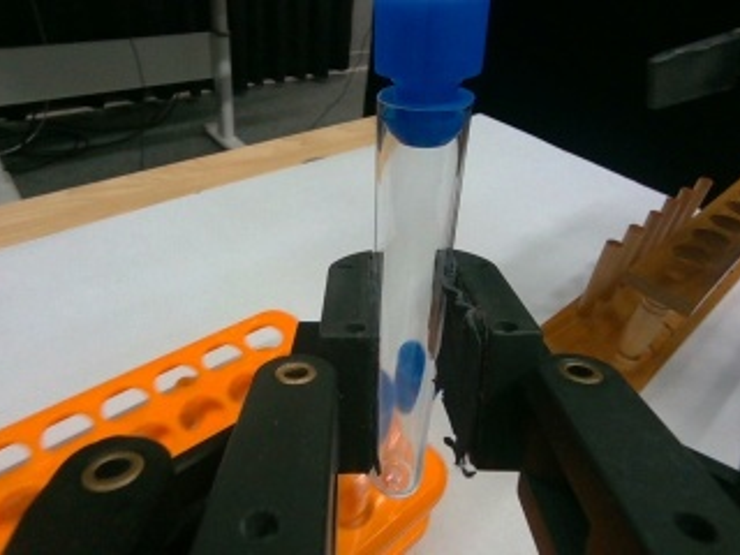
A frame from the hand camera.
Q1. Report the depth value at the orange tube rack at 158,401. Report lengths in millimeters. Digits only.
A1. 206

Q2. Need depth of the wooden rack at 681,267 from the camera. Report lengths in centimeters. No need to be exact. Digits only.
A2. 27

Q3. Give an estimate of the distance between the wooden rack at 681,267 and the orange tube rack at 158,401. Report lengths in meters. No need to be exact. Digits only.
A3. 0.27

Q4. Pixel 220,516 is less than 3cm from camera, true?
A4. No

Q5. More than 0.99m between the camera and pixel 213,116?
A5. Yes

